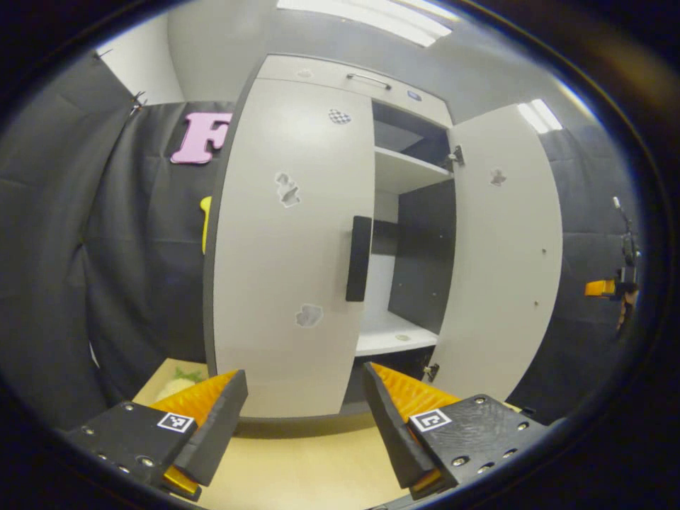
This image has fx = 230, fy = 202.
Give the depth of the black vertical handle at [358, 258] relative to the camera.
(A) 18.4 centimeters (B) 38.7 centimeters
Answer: B
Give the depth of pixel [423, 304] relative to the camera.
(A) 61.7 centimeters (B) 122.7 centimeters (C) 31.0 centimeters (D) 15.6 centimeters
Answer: A
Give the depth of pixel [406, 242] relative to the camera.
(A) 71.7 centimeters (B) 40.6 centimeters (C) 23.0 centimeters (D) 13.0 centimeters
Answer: A
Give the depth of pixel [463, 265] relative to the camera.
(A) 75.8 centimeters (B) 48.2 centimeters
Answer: B
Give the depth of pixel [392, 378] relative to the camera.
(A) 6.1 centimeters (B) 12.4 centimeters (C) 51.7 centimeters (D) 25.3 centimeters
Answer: B
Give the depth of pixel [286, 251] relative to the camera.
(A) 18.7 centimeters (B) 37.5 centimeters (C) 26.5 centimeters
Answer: B
